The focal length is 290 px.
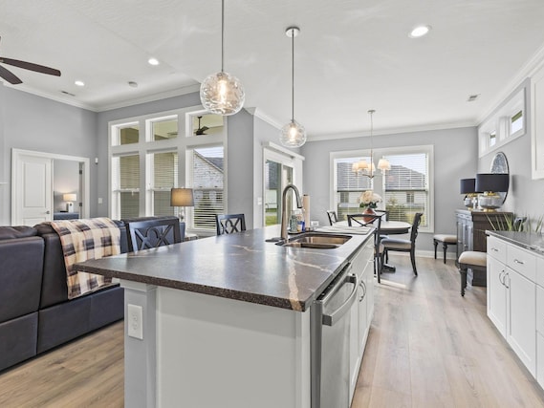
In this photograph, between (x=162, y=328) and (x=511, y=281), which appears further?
(x=511, y=281)

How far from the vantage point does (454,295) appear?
141 inches

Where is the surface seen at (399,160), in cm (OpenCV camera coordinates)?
(280, -97, 644)

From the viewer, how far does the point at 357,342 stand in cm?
179

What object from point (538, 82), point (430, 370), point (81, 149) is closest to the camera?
point (430, 370)

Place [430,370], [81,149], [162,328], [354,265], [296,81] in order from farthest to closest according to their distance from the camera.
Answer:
[81,149] → [296,81] → [430,370] → [354,265] → [162,328]

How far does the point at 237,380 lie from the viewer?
3.38ft

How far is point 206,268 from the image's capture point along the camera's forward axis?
123 cm

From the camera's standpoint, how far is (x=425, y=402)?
1729 mm

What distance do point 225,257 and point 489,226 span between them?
4.12 m

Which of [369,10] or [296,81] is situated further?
[296,81]

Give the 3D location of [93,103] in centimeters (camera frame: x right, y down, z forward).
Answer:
(-379, -212, 605)

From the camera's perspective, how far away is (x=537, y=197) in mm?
3349

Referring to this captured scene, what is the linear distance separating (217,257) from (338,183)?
5.97m

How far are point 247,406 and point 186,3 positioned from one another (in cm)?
268

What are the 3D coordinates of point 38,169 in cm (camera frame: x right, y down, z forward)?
(-442, -65, 540)

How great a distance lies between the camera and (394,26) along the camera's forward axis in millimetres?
2611

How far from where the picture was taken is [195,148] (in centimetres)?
535

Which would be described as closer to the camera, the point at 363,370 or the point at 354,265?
the point at 354,265

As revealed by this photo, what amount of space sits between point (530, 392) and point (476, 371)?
280 millimetres

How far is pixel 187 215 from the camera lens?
5.44 m

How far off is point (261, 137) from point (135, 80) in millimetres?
2325

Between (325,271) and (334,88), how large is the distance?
11.6 feet
